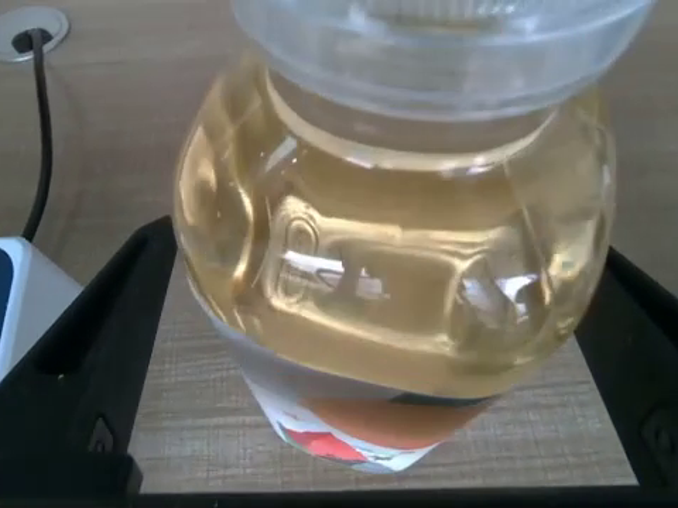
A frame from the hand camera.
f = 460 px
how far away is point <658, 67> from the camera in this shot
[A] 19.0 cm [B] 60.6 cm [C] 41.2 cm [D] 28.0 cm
D
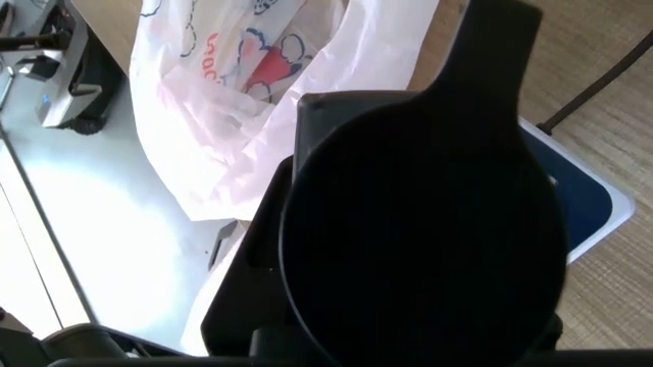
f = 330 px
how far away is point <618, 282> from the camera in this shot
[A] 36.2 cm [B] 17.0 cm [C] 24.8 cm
B
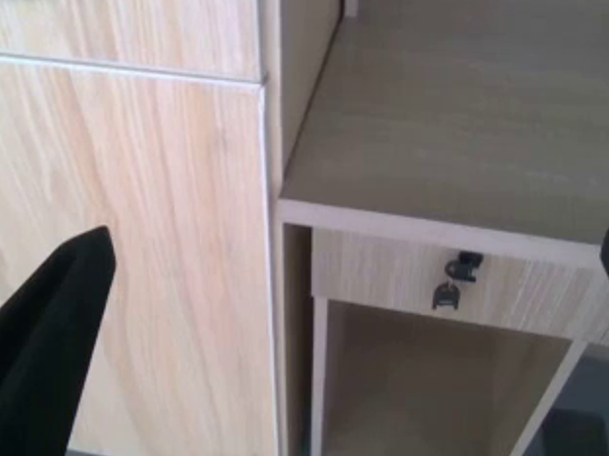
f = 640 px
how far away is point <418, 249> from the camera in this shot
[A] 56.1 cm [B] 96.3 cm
A
